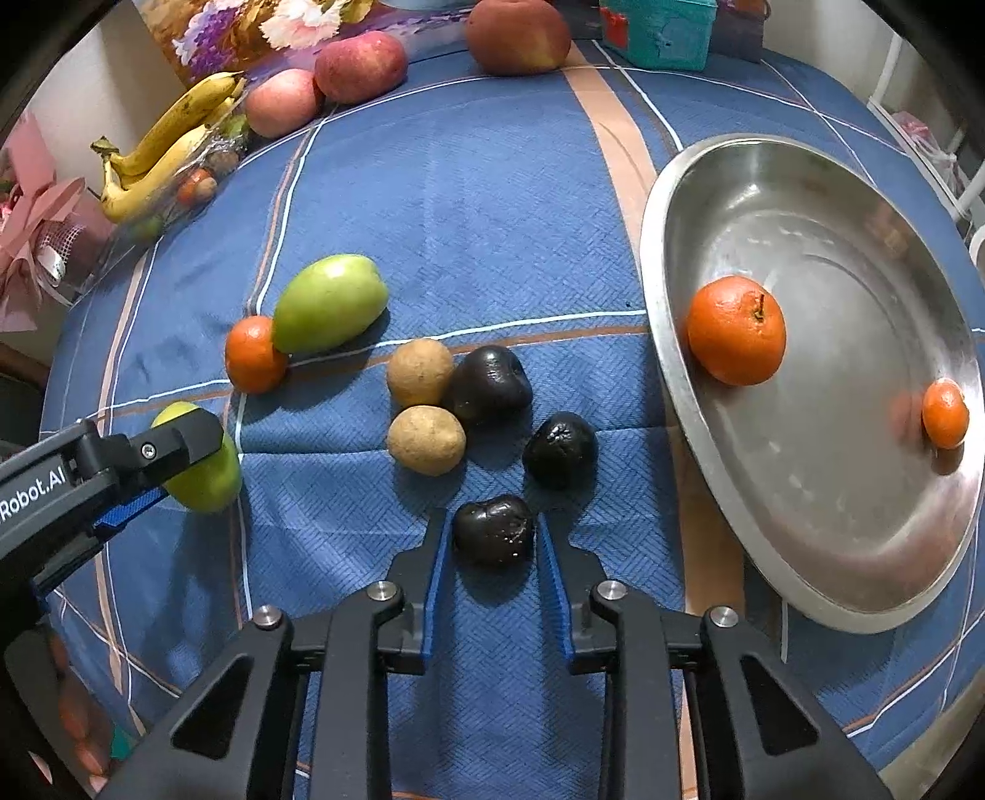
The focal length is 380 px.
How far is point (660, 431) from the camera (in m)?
0.126
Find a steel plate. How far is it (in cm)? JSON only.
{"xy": [800, 528], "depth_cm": 10.6}
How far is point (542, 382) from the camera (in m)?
0.138
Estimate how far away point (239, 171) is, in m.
0.225
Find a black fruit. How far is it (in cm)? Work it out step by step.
Position in the image: (494, 532)
Edges: (486, 500), (502, 568)
Size in pixels = √((502 − 486)² + (568 − 500)²) = 70 px
Actual size ≈ 2.3 cm
Depth = focal length × actual size ÷ size in pixels = 380 × 2.3 ÷ 70 = 12.5 cm
